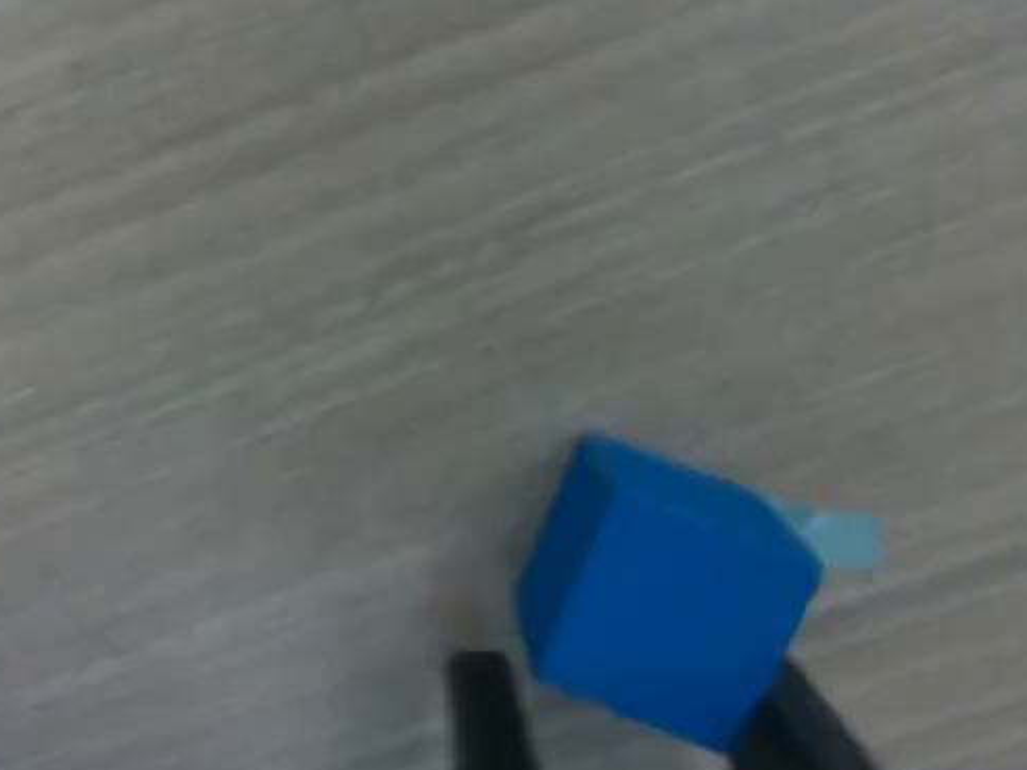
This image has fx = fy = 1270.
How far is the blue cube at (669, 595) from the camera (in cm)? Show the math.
Real size ≈ 3.2 cm
Endpoints: (539, 541), (788, 644)
Apparent size = √((788 - 539)² + (644 - 541)²) = 269 px
Distance = focal length × real size / apparent size = 1270 × 3.2 / 269 = 15.1 cm
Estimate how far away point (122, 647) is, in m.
0.17
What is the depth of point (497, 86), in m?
0.16
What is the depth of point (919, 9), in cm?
15.9
